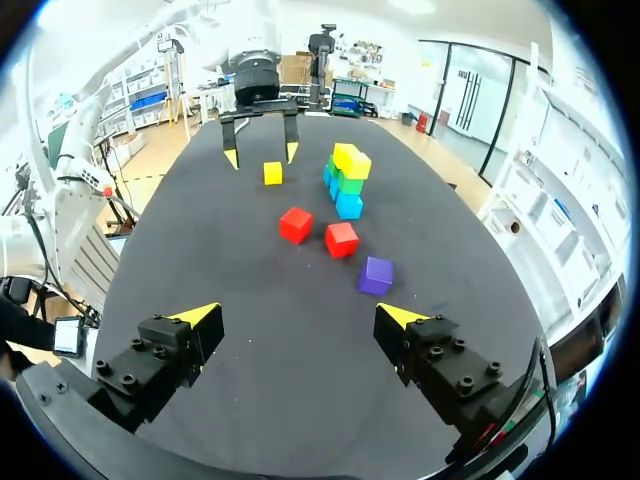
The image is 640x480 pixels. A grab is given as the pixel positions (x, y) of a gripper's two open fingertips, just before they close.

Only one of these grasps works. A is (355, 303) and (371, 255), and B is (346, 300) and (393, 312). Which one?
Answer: A

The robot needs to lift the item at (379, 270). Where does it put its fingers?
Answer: [[351, 275], [394, 285]]

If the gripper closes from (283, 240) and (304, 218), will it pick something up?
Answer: Yes

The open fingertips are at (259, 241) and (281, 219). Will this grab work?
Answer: No

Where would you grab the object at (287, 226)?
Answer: [[278, 248], [319, 217]]

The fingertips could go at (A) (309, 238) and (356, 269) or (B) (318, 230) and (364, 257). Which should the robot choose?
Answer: B

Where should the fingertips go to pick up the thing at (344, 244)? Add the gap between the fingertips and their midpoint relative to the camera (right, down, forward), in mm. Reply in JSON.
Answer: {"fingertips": [[307, 241], [370, 244]], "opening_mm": 81, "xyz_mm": [42, 13, 262]}

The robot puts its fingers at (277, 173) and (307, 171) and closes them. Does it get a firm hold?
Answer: No

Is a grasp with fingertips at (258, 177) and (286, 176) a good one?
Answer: Yes

